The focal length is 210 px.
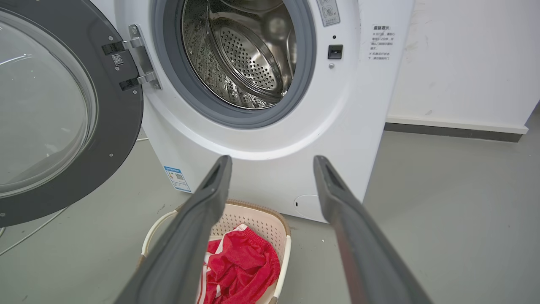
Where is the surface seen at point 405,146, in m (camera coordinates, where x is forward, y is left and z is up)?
(0.866, -0.585, 0.016)

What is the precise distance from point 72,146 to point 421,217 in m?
0.896

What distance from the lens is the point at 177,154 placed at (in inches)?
24.27

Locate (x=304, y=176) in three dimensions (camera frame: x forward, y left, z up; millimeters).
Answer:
(504, -92, -62)

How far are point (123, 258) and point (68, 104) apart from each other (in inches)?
18.14

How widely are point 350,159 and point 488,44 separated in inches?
29.25

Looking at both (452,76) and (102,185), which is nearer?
(452,76)

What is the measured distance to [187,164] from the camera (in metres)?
0.633

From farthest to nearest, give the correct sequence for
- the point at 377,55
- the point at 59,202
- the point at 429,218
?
the point at 429,218 → the point at 59,202 → the point at 377,55

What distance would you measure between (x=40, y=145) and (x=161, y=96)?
0.827ft

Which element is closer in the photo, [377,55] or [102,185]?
[377,55]

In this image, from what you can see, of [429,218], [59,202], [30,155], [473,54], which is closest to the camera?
[30,155]

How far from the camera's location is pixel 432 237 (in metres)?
0.557

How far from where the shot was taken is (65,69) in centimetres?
35.4

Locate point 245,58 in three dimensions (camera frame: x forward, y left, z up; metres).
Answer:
(0.771, 0.079, 0.341)

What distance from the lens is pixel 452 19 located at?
0.665 m

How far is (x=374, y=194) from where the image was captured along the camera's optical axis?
0.693m

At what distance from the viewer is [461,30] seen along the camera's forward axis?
672 millimetres

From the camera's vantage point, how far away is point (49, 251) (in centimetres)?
63.9

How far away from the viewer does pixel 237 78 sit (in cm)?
80.5

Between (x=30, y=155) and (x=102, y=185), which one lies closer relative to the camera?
(x=30, y=155)

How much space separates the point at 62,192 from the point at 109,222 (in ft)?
1.165

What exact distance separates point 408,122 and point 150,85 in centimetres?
99.3
